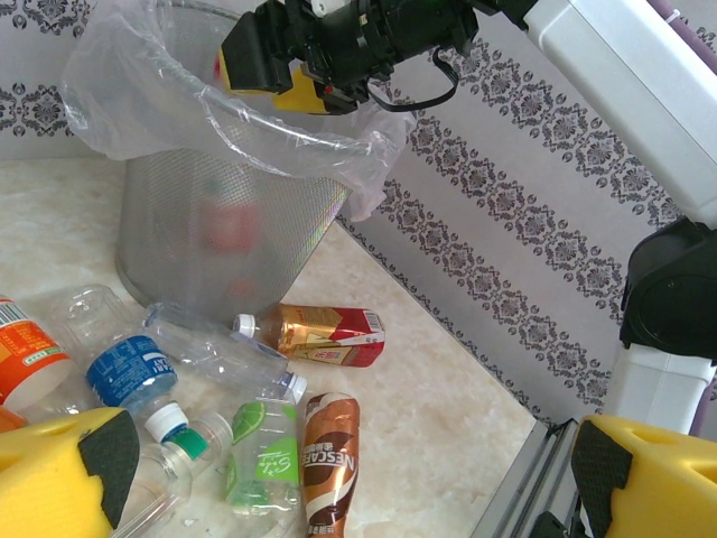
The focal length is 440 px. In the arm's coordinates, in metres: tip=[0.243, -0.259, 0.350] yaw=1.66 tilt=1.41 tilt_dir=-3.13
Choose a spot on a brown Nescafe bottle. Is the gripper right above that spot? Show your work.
Brown Nescafe bottle: pixel (327, 454)
Where the gripper would land: below the image
Gap right in the image ~ 0.112 m
Gap up in the image ~ 0.174 m
Image right, in the arm's axes = (cos(yaw), sin(yaw)) = (cos(1.66), sin(1.66)) = (-0.089, 0.996)
Image up, in the arm's axes = (-sin(yaw), cos(yaw)) = (-0.996, -0.089)
Move = gap right * image right + gap up * image up = 0.112 * (-0.089, 0.996) + 0.174 * (-0.996, -0.089) = (-0.183, 0.096) m
Goal = tip + move = (0.243, -0.259) + (-0.183, 0.096) = (0.060, -0.163) m
Distance to move = sqrt((-0.183)**2 + 0.096**2) = 0.207 m
Lined up (within 0.02 m)? 0.207 >= 0.02, so no
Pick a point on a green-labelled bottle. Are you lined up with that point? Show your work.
Green-labelled bottle: pixel (260, 460)
Where the gripper would land: below the image
Gap right in the image ~ 0.050 m
Gap up in the image ~ 0.150 m
Image right, in the arm's axes = (cos(yaw), sin(yaw)) = (cos(1.66), sin(1.66)) = (-0.089, 0.996)
Image up, in the arm's axes = (-sin(yaw), cos(yaw)) = (-0.996, -0.089)
Move = gap right * image right + gap up * image up = 0.050 * (-0.089, 0.996) + 0.150 * (-0.996, -0.089) = (-0.154, 0.036) m
Goal = tip + move = (0.243, -0.259) + (-0.154, 0.036) = (0.089, -0.223) m
Distance to move = sqrt((-0.154)**2 + 0.036**2) = 0.158 m
Lined up (within 0.02 m)? 0.158 >= 0.02, so no
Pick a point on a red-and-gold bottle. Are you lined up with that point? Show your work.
Red-and-gold bottle: pixel (326, 334)
Where the gripper would land: below the image
Gap right in the image ~ 0.098 m
Gap up in the image ~ 0.316 m
Image right, in the arm's axes = (cos(yaw), sin(yaw)) = (cos(1.66), sin(1.66)) = (-0.089, 0.996)
Image up, in the arm's axes = (-sin(yaw), cos(yaw)) = (-0.996, -0.089)
Move = gap right * image right + gap up * image up = 0.098 * (-0.089, 0.996) + 0.316 * (-0.996, -0.089) = (-0.323, 0.069) m
Goal = tip + move = (0.243, -0.259) + (-0.323, 0.069) = (-0.080, -0.190) m
Distance to move = sqrt((-0.323)**2 + 0.069**2) = 0.330 m
Lined up (within 0.02 m)? 0.330 >= 0.02, so no
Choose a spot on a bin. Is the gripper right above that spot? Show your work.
Bin: pixel (225, 224)
Where the gripper would land: below the image
Gap right in the image ~ -0.051 m
Gap up in the image ~ 0.299 m
Image right, in the arm's axes = (cos(yaw), sin(yaw)) = (cos(1.66), sin(1.66)) = (-0.089, 0.996)
Image up, in the arm's axes = (-sin(yaw), cos(yaw)) = (-0.996, -0.089)
Move = gap right * image right + gap up * image up = -0.051 * (-0.089, 0.996) + 0.299 * (-0.996, -0.089) = (-0.293, -0.077) m
Goal = tip + move = (0.243, -0.259) + (-0.293, -0.077) = (-0.050, -0.336) m
Distance to move = sqrt((-0.293)**2 + (-0.077)**2) = 0.303 m
Lined up (within 0.02 m)? 0.303 >= 0.02, so no
